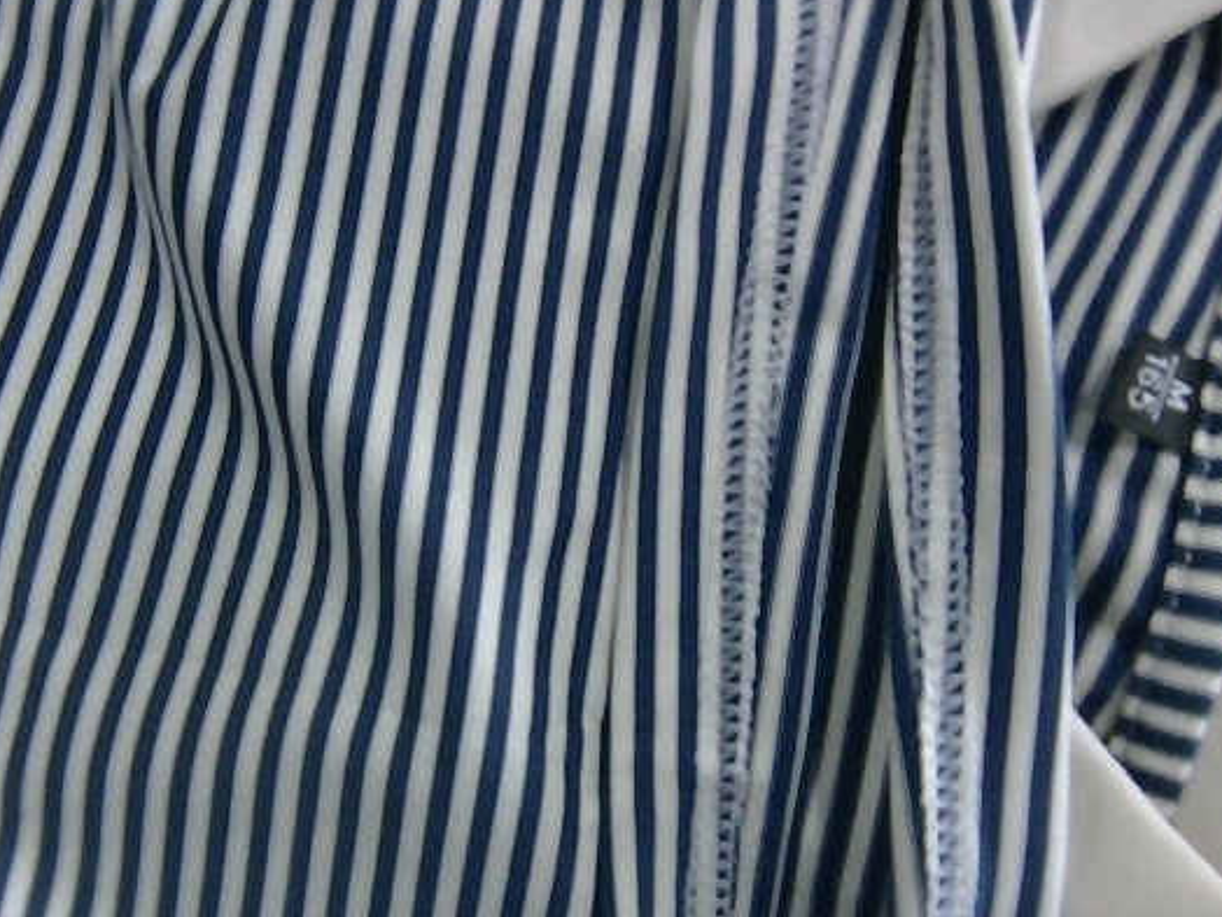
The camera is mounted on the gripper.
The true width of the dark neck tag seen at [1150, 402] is 13 mm.
